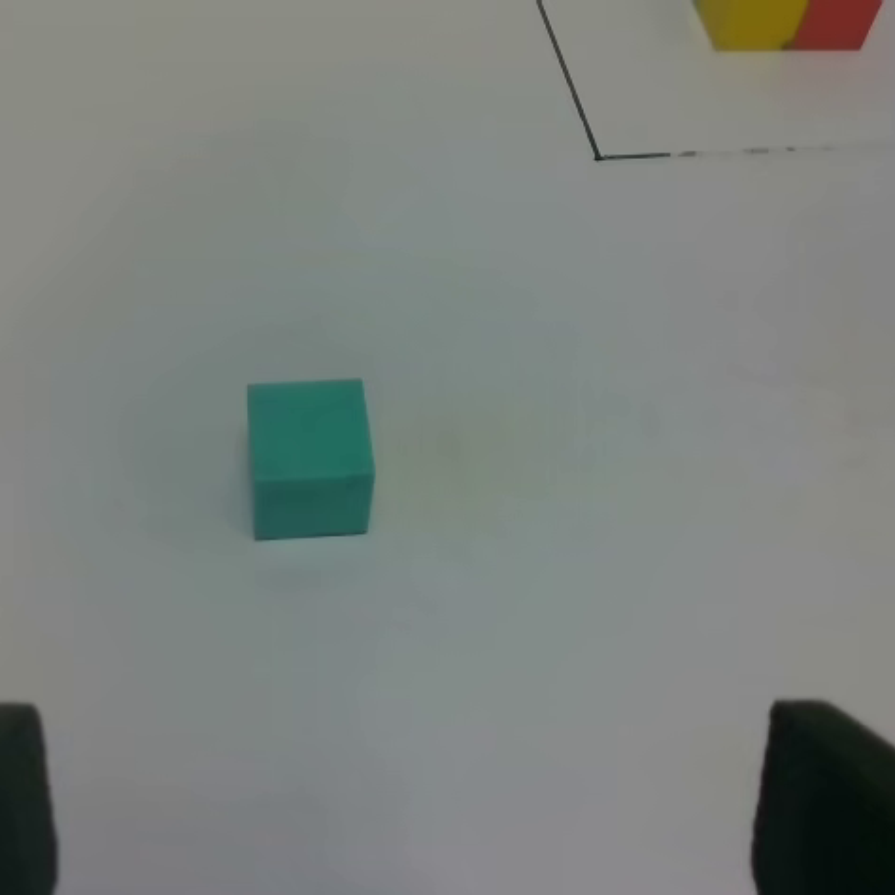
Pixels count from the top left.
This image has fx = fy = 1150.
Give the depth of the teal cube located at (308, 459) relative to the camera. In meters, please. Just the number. 0.365
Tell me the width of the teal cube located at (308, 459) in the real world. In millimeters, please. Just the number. 39
